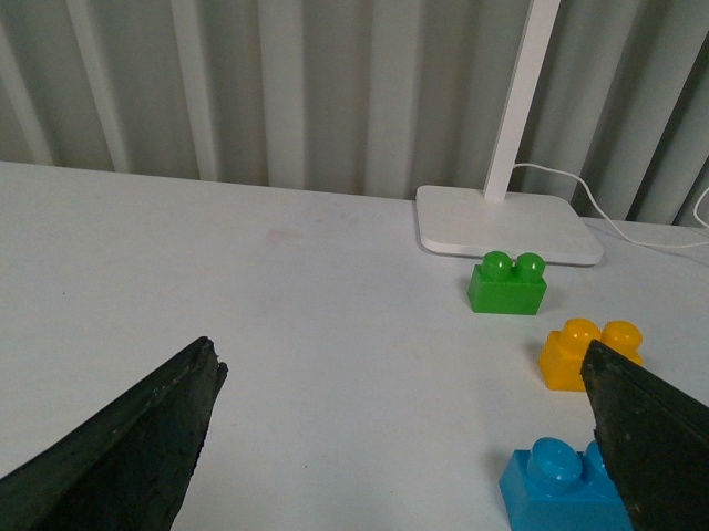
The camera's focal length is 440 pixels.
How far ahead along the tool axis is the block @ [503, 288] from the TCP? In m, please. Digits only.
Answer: 0.289
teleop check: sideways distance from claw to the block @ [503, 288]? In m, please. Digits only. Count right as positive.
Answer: 0.137
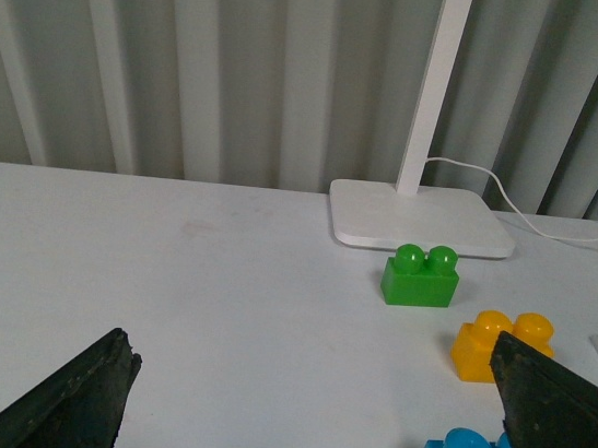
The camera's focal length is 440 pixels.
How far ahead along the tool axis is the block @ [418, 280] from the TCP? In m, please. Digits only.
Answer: 0.288
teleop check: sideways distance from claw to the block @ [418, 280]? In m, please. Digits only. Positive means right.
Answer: 0.141
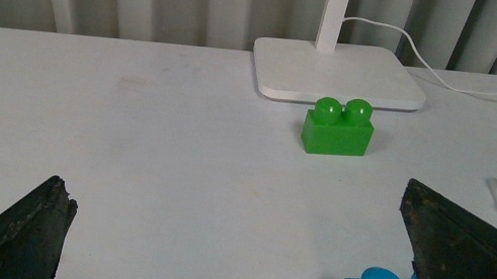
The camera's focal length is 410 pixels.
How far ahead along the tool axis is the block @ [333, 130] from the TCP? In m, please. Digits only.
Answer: 0.290
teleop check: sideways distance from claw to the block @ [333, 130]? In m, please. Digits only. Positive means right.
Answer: 0.142
